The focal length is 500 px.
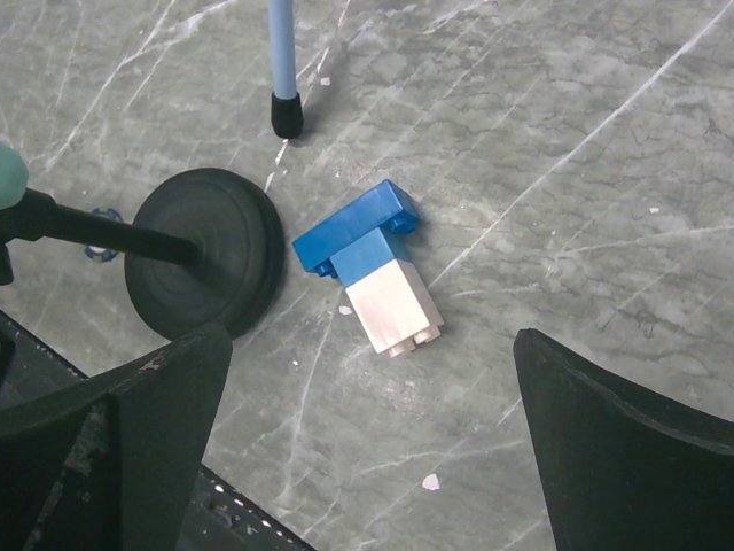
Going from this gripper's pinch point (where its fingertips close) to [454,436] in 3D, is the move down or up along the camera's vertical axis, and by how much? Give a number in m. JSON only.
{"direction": "down", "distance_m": 0.069}

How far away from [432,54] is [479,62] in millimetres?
29

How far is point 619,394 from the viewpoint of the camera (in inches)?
3.48

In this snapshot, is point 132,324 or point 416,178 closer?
point 416,178

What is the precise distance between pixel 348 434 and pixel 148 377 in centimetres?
20.3

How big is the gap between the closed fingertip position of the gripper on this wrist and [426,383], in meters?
0.135

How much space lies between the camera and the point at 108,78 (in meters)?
0.381

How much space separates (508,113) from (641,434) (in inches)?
8.95

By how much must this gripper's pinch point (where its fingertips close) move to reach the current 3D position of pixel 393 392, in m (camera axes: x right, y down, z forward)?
(0.015, 0.048, 0.131)

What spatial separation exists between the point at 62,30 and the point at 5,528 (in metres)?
0.453

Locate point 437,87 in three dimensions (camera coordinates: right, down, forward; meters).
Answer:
(0.041, -0.107, 0.283)

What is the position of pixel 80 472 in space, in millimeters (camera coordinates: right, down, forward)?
(-46, 31, 81)

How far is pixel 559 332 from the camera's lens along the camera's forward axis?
0.250 m

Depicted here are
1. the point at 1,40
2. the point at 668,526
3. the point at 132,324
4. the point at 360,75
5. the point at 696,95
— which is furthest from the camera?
the point at 1,40

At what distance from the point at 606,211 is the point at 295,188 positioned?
180 millimetres

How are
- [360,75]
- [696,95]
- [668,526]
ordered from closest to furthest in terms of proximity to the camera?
[668,526]
[696,95]
[360,75]

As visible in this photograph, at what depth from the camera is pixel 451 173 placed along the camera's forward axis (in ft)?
0.907

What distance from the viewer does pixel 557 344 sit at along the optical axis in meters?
0.120

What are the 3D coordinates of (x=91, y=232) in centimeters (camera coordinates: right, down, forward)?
(-13.4, -2.1, 24.6)

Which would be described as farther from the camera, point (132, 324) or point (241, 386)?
point (132, 324)

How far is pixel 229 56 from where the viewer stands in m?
0.340

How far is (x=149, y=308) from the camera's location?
327 millimetres

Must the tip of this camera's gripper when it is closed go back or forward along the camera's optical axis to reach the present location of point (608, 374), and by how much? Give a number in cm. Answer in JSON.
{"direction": "back", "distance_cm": 4.9}

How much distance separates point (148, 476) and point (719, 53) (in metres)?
0.291

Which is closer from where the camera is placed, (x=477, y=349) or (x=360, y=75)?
(x=477, y=349)

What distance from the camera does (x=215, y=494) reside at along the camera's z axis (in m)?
0.320

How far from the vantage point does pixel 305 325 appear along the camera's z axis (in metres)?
0.304
